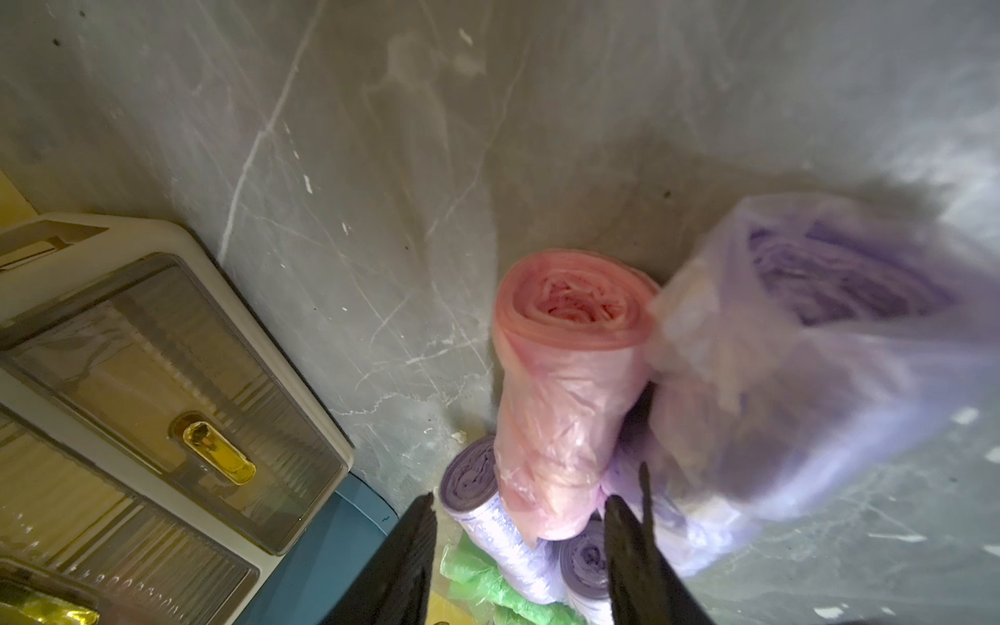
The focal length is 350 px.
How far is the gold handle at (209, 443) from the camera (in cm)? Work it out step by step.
True size ≈ 5.4 cm
Edges: (179, 417), (250, 479)
Size in the image = √((250 − 179)² + (479 − 417)²) = 94 px
Depth = focal length × true size / size in the image = 350 × 5.4 / 94 = 20.1 cm
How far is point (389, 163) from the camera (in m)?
0.103
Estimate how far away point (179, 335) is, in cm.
17.5
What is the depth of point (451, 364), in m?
0.154
